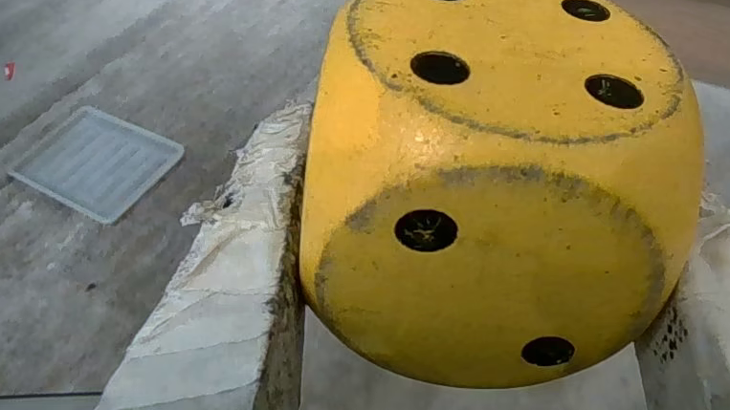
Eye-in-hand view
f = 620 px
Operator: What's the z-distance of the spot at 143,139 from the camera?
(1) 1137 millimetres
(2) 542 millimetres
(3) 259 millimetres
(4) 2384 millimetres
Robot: (1)
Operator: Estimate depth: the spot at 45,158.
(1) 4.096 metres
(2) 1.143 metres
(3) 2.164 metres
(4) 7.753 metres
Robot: (2)
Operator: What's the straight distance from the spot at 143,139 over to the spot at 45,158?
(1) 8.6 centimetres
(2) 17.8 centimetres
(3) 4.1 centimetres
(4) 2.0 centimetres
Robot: (2)
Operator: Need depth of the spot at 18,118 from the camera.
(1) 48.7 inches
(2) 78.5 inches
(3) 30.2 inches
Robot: (1)
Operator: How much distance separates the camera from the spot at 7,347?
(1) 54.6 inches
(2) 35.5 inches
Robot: (2)
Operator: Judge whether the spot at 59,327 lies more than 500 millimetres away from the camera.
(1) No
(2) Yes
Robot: (2)
